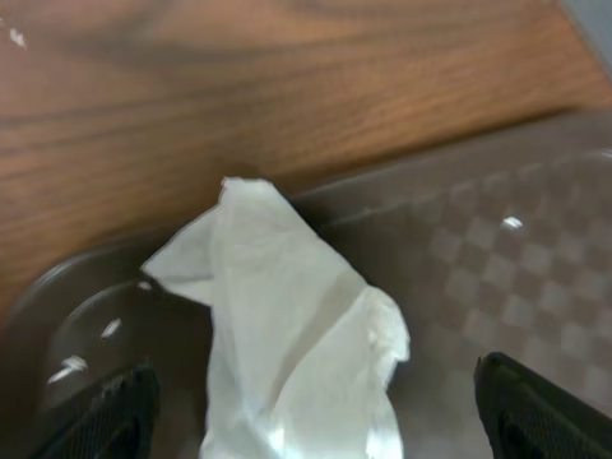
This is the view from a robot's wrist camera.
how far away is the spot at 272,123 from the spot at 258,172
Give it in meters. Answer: 0.027 m.
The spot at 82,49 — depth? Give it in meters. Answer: 0.203 m.
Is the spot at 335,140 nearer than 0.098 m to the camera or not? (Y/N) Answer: N.
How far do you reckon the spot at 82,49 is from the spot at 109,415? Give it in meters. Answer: 0.191 m.
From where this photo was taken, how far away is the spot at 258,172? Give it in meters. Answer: 0.185 m.
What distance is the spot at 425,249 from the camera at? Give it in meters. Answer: 0.172 m.
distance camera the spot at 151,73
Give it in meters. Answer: 0.200 m.
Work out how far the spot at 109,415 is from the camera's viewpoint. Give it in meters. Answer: 0.074 m.
